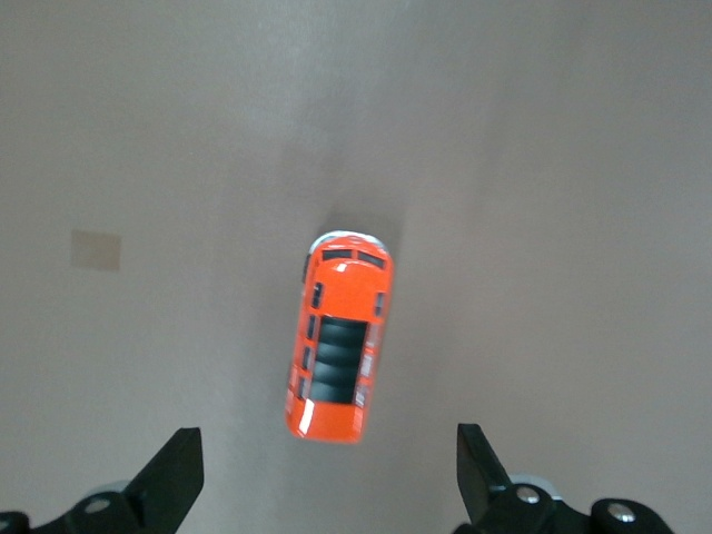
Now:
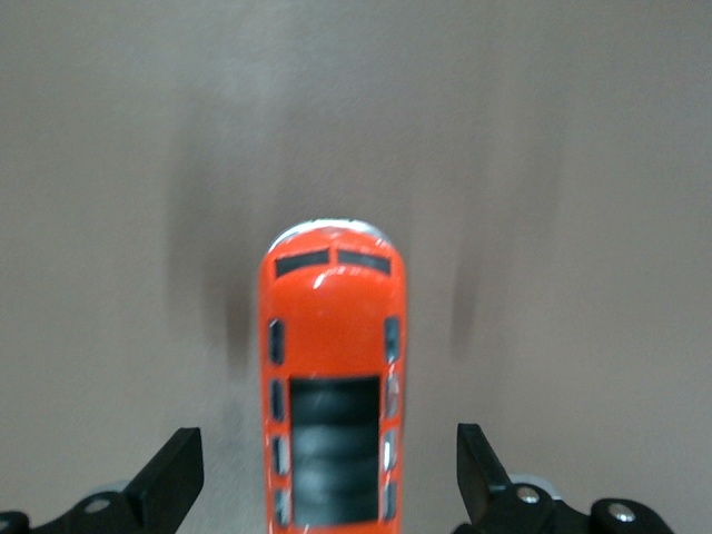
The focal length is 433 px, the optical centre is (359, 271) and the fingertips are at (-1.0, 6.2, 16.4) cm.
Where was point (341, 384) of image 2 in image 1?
[347, 323]
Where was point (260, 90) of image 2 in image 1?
[324, 147]
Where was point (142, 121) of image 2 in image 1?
[251, 154]
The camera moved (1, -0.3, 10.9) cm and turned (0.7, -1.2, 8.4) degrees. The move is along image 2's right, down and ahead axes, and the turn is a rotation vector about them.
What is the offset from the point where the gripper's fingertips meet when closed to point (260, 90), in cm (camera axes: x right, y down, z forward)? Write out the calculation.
Same point in image 1: (324, 147)
Lens distortion: small
With the camera's turn undone = (324, 147) rotated by (-0.7, 1.2, -8.4) degrees = (316, 159)
Shift in y = 159 − 90 = 69 px
Pixels from centre = 159 − 271 = -112 px
Depth = (focal length × move down − pixels from centre × move ahead) / shift = (433 × (-0.3) − (-112) × 10.9) / 69 = (-129.9 − (-1220.8)) / 69 = 1090.9 / 69 = 15.8 cm
Right of the camera = (x − centre x) × depth / focal length = (260 − 359) × 15.8 / 433 = -3.6 cm
Down from the camera = (y − centre y) × depth / focal length = (90 − 271) × 15.8 / 433 = -6.6 cm
Offset = (right, down, depth) − fingertips = (-3.6, -6.6, 15.8) − (-1.0, 6.2, 16.4) = (-2.6, -12.8, -0.6) cm
Between the fingers? no
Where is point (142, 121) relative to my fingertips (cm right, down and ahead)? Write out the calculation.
Same point in image 1: (251, 154)
Lens distortion: small
With the camera's turn undone = (251, 154) rotated by (-0.7, 1.2, -8.4) degrees = (245, 176)
Shift in x = 245 − 142 = 103 px
Pixels from centre = 245 − 359 = -114 px
Depth = (focal length × move right − pixels from centre × move ahead) / shift = (433 × 1 − (-114) × 10.9) / 103 = (433 − (-1242.6)) / 103 = 1675.6 / 103 = 16.3 cm
Right of the camera = (x − centre x) × depth / focal length = (142 − 359) × 16.3 / 433 = -8.2 cm
Down from the camera = (y − centre y) × depth / focal length = (121 − 271) × 16.3 / 433 = -5.6 cm
Offset = (right, down, depth) − fingertips = (-8.2, -5.6, 16.3) − (-1.0, 6.2, 16.4) = (-7.2, -11.8, -0.1) cm
Between the fingers? no
